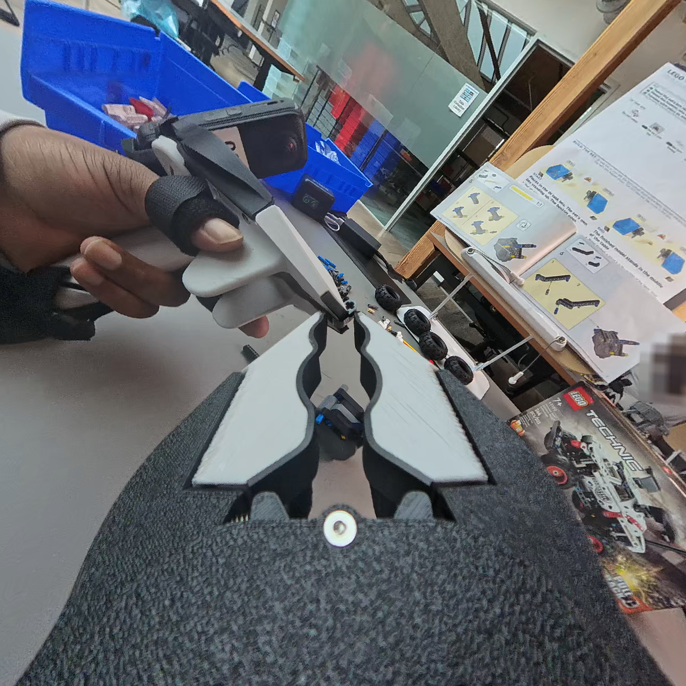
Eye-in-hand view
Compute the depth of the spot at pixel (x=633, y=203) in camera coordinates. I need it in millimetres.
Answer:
433 mm
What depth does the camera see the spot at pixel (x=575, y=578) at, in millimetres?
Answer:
49 mm
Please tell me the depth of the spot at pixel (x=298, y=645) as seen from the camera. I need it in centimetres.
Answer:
3.9 cm
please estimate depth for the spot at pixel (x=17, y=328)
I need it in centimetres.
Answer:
16.8 cm
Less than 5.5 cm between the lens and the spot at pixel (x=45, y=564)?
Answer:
Nope
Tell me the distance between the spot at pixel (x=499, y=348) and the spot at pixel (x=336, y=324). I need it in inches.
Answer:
93.8 in
